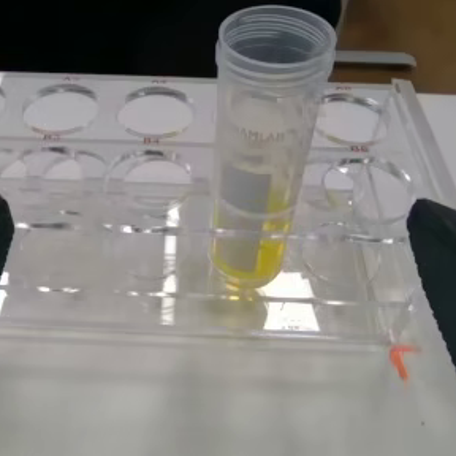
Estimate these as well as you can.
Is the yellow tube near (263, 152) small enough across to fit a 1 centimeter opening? Nope
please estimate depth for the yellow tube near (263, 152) 156 millimeters
